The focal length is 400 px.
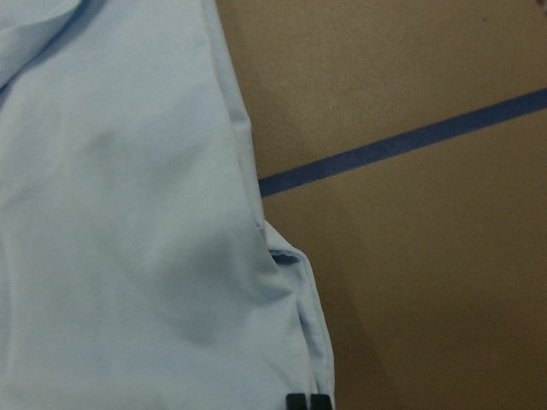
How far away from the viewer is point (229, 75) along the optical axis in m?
0.209

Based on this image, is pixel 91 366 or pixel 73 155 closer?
pixel 91 366

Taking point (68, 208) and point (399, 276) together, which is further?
point (68, 208)

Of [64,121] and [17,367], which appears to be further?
[64,121]

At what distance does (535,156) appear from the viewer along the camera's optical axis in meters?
0.187

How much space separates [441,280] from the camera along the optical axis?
0.180 meters

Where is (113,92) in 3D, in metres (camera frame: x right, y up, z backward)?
(-0.087, 0.060, -0.214)

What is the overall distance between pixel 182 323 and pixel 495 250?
0.484 ft

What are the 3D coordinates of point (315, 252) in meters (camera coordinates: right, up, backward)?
(0.020, -0.023, -0.190)

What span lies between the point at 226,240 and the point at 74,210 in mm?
90

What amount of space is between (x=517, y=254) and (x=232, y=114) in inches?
5.87

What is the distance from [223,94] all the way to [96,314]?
0.127m

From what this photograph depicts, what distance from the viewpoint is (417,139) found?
19.6 cm

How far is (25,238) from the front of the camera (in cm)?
21.0

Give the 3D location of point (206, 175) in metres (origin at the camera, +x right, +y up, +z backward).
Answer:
(-0.032, 0.013, -0.188)

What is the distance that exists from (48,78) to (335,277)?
0.629 feet

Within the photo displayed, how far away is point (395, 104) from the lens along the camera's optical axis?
20.2 centimetres

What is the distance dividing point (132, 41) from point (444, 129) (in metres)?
0.174

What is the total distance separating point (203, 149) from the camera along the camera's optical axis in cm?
19.2

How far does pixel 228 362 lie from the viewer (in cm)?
17.7

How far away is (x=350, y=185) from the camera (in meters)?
0.195
